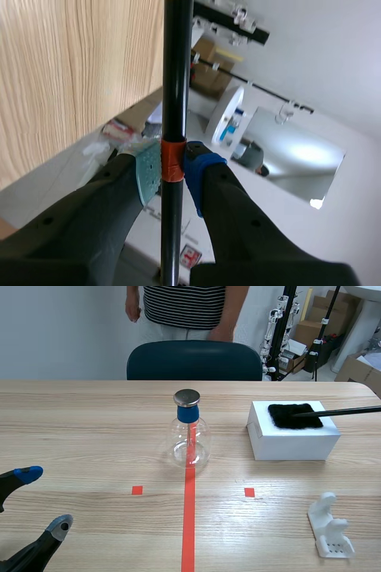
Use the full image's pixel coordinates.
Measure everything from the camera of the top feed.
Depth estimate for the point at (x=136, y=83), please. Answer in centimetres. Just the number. 35.7
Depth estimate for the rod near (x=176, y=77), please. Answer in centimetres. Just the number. 10.2
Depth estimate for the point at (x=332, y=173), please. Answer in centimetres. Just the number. 212.9
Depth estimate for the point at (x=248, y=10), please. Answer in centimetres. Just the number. 154.6
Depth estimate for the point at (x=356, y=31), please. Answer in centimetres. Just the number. 128.1
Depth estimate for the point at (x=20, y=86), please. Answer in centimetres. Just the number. 18.9
